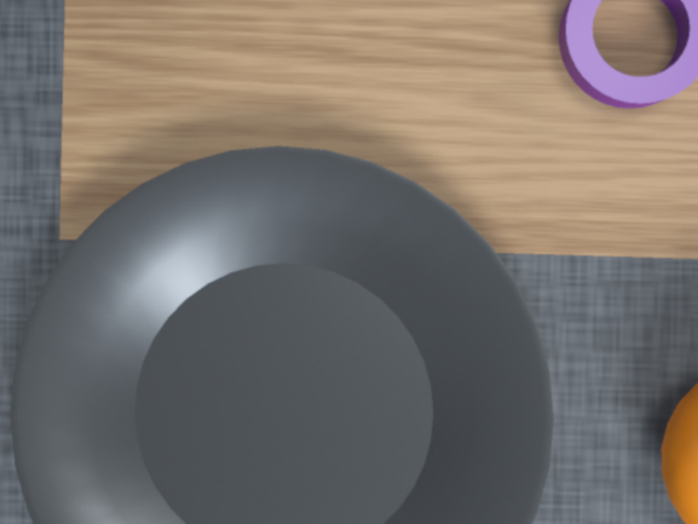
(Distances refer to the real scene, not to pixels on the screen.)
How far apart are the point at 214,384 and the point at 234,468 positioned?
0.100 feet

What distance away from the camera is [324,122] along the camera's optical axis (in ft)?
1.45

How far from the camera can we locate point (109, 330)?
0.44 meters

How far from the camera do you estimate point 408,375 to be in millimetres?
441

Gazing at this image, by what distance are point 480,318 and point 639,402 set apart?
0.213 ft

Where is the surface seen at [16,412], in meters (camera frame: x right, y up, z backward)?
(-0.113, -0.051, -0.432)

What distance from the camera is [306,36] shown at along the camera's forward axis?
442mm

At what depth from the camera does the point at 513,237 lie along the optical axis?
442mm

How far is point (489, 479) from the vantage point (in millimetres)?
432

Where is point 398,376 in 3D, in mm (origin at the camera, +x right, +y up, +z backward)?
(17, -40, -441)

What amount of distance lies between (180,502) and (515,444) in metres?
0.12

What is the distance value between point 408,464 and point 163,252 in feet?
0.37

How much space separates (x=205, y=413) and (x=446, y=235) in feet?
0.34

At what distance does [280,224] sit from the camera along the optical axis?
17.12 inches

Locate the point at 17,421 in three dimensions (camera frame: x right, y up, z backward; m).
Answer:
(-0.113, -0.054, -0.432)

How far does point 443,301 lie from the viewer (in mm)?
433

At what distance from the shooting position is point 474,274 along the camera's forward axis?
42.7cm
